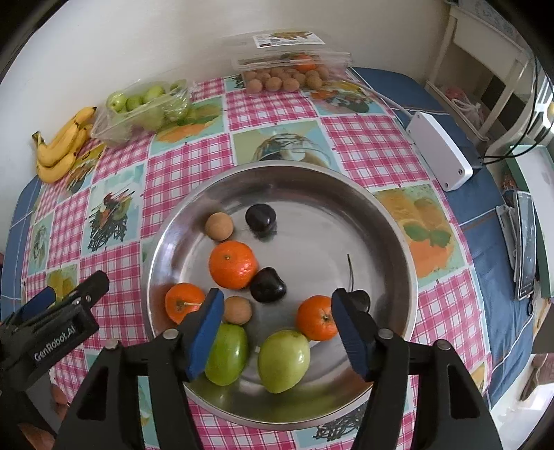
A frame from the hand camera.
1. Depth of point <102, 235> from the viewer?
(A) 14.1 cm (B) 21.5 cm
(B)
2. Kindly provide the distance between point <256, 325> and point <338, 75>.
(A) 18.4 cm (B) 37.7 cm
(B)
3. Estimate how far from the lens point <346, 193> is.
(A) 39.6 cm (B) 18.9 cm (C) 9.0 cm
(B)
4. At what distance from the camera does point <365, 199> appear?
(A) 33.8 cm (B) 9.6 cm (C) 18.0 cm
(C)
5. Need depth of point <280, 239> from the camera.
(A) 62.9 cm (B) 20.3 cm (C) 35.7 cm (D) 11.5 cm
(B)
